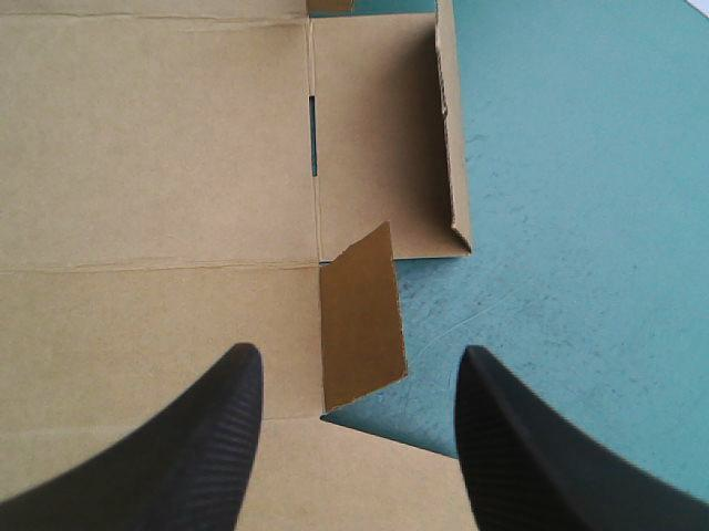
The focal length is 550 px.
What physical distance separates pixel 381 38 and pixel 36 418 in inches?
13.45

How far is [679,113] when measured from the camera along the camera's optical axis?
1.381 feet

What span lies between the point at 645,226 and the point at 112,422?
38.2 cm

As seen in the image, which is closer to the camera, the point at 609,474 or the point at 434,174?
the point at 609,474

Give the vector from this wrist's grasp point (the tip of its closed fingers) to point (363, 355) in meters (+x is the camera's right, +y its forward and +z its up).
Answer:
(0.005, 0.178, -0.032)

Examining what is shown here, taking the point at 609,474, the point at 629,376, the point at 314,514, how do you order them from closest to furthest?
the point at 609,474 < the point at 314,514 < the point at 629,376

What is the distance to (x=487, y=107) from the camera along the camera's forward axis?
40.6cm

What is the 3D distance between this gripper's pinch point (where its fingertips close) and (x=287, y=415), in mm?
236

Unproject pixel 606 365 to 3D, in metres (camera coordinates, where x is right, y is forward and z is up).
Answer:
(0.172, 0.375, -0.086)

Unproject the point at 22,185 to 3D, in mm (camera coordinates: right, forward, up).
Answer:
(-215, 359, 35)

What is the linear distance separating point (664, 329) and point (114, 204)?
1.260 feet

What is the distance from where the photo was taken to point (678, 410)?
1.226 feet

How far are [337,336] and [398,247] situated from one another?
3.15 inches

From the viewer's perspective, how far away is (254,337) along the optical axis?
35.3 centimetres

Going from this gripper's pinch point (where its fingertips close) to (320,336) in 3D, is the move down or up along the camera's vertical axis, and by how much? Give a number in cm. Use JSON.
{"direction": "down", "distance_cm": 3.2}

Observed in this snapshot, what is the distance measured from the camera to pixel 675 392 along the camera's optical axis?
376mm

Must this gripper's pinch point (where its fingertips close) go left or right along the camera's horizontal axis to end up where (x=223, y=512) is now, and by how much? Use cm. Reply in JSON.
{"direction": "left", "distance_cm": 2.3}

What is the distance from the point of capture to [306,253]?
1.213 feet

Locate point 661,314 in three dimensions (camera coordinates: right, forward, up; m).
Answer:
(0.216, 0.386, -0.053)

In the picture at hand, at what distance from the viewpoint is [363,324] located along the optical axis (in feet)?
1.002

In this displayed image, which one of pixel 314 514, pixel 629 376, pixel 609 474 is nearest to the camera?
pixel 609 474

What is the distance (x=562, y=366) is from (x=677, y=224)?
0.456 feet

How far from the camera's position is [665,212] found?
1.321 ft

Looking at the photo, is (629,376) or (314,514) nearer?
(314,514)

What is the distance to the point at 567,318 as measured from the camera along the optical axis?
379 millimetres

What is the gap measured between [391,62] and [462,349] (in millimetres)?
213
